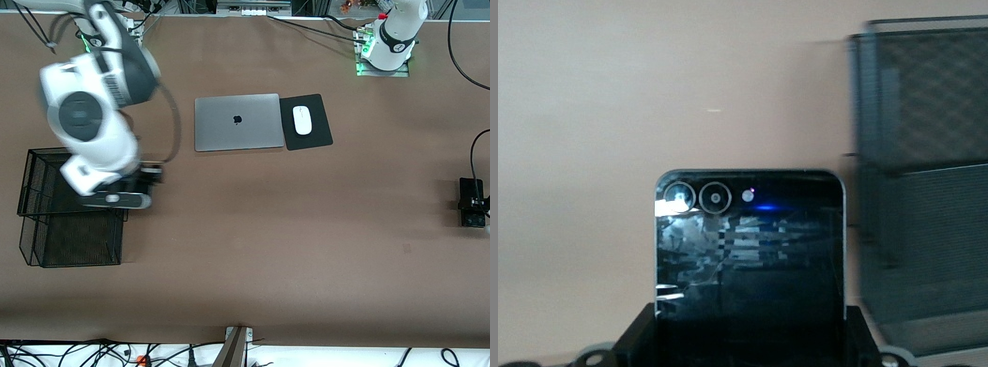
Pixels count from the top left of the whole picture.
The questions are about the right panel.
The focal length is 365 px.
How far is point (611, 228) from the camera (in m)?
0.427
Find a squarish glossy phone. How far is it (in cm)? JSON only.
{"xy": [749, 260], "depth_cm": 14.4}
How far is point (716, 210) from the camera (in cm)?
14.2
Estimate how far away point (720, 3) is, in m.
0.395
